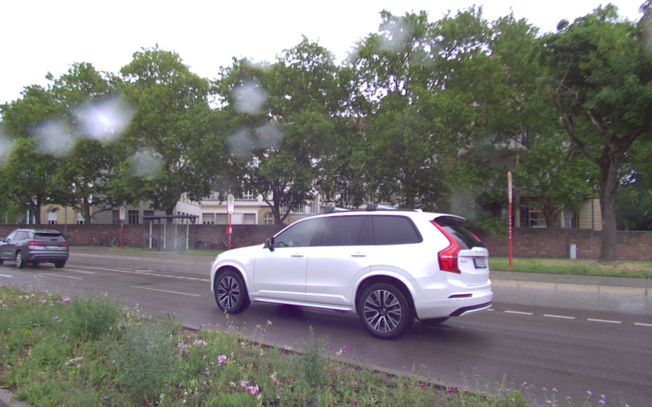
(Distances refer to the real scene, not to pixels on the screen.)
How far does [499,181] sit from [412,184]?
8.46 meters

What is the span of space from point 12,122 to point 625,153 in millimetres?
43681

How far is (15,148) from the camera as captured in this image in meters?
33.8

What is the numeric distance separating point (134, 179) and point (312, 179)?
13995 millimetres

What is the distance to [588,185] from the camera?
1207 inches

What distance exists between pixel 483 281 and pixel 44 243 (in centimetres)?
1722

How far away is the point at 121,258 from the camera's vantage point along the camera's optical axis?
25.9 m

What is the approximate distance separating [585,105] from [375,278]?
16.0m

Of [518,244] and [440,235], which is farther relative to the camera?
[440,235]

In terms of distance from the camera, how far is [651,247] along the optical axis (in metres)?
36.1

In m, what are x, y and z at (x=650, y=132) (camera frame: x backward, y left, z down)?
(-17.40, -11.95, -2.53)

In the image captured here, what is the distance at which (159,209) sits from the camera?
45081 millimetres

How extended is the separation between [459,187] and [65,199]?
125 feet

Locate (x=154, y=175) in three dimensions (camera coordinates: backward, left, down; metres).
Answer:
(-31.87, 13.02, -2.05)

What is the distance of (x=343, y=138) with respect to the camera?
128ft

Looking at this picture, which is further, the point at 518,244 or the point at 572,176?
the point at 572,176

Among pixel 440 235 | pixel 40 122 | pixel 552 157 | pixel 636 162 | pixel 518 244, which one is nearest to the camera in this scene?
pixel 518 244

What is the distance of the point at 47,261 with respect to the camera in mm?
16318

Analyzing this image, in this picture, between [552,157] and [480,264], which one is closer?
[480,264]

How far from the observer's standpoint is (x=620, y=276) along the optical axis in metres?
14.6

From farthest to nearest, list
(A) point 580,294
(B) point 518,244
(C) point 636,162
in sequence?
(C) point 636,162 → (B) point 518,244 → (A) point 580,294

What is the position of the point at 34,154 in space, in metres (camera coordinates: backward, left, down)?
(-34.20, 24.43, -4.04)

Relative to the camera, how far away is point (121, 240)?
4054 cm
